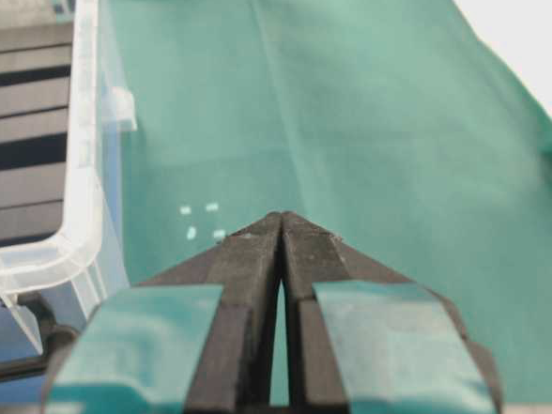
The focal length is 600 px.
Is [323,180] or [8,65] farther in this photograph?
[323,180]

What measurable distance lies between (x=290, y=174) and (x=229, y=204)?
60mm

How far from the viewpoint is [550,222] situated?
18.38 inches

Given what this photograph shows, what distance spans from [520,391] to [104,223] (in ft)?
0.895

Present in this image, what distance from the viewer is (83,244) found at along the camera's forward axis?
25.0cm

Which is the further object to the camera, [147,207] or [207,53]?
[207,53]

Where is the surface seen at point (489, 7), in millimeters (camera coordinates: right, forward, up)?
(246, 685, 230)

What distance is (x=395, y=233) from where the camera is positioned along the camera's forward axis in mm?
458

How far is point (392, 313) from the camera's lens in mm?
84

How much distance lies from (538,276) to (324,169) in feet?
0.606

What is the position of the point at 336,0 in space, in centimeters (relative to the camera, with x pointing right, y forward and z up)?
(7.0, 69.3, 24.0)

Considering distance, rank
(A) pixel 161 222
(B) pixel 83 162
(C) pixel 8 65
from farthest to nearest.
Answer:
1. (A) pixel 161 222
2. (C) pixel 8 65
3. (B) pixel 83 162

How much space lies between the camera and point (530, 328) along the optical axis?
0.404 meters

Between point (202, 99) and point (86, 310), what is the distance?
1.053 ft

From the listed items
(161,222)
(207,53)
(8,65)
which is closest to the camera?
(8,65)

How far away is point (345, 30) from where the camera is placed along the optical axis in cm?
65.0

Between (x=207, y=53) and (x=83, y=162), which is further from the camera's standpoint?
(x=207, y=53)

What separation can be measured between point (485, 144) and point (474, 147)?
13 millimetres

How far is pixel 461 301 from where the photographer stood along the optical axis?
1.369 ft

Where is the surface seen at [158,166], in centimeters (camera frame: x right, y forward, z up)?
(-10.0, 50.5, 3.4)

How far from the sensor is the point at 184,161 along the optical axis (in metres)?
0.510

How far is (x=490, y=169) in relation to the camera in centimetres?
50.6

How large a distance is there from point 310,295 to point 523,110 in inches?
20.78
